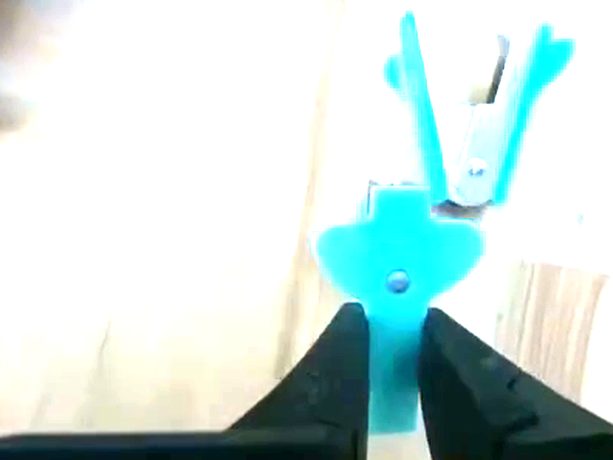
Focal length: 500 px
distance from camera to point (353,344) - 3.3 inches
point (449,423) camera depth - 3.0 inches
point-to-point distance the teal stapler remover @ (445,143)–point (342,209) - 1.4 inches
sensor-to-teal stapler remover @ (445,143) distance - 5.4 inches
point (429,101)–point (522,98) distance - 1.1 inches
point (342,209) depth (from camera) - 5.9 inches
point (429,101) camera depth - 5.5 inches
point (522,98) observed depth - 5.5 inches
